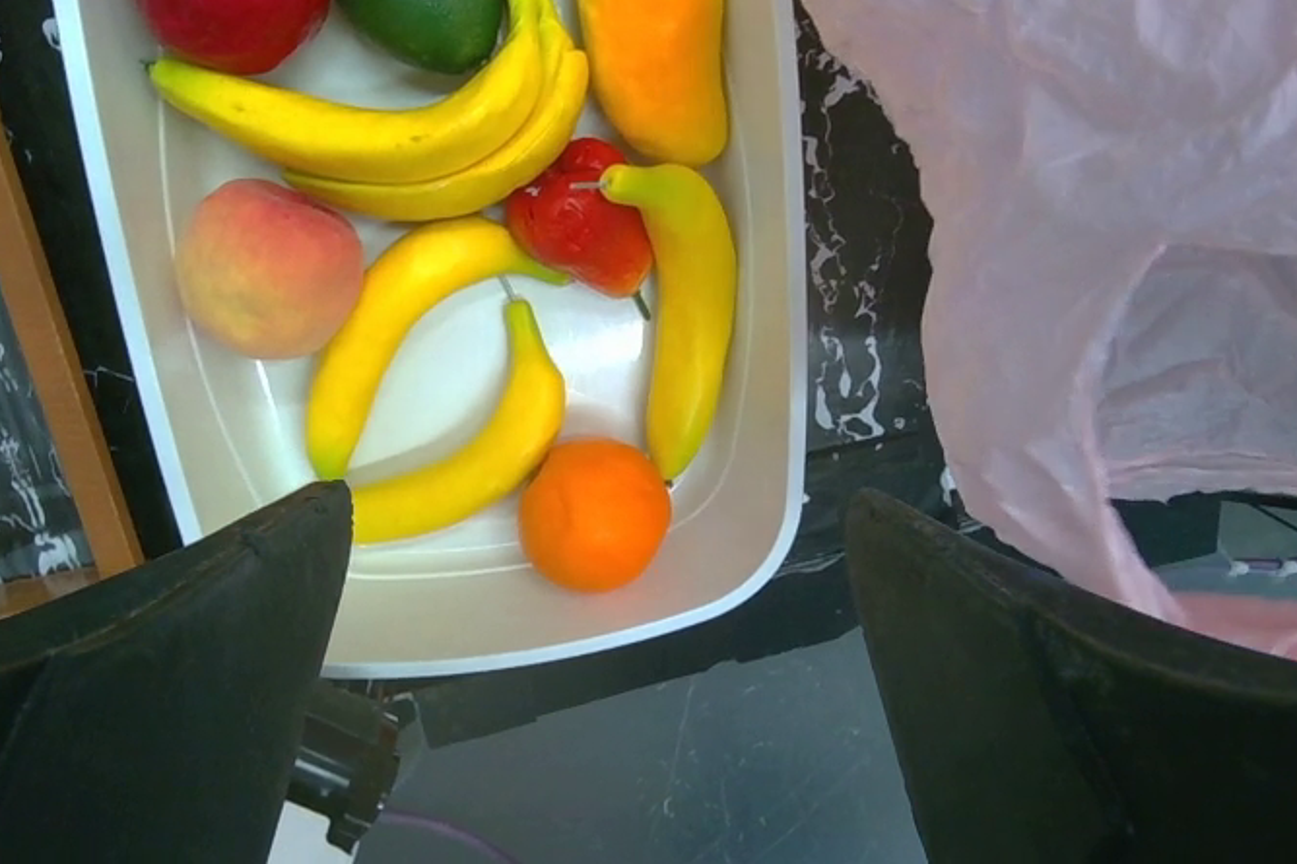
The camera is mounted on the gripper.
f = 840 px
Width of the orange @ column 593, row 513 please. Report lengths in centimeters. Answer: 7.3
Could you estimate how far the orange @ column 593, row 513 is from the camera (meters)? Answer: 0.392
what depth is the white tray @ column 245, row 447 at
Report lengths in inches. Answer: 15.9
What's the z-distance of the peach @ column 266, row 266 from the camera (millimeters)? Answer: 327
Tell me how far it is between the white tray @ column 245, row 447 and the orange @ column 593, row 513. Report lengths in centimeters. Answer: 17.1
